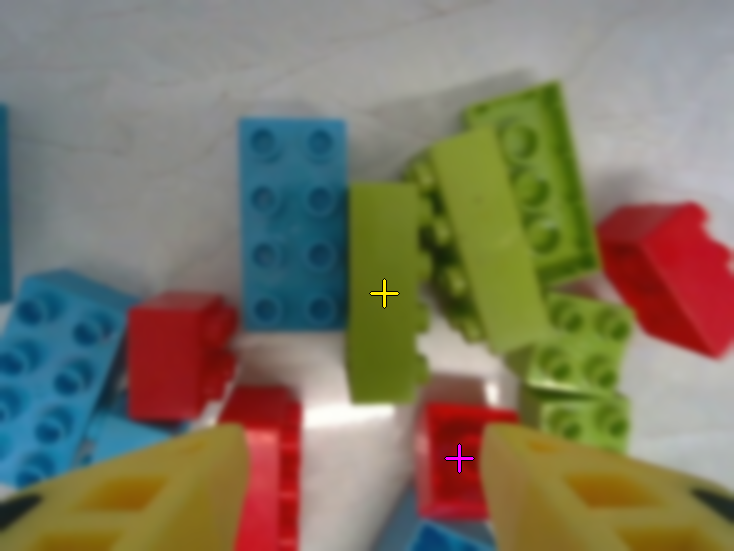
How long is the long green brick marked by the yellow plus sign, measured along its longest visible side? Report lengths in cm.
6.3
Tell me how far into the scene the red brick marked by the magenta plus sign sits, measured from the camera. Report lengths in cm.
14.2
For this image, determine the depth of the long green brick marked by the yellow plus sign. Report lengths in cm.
12.6
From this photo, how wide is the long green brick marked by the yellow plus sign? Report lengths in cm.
1.9
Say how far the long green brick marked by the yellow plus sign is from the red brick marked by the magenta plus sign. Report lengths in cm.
6.1
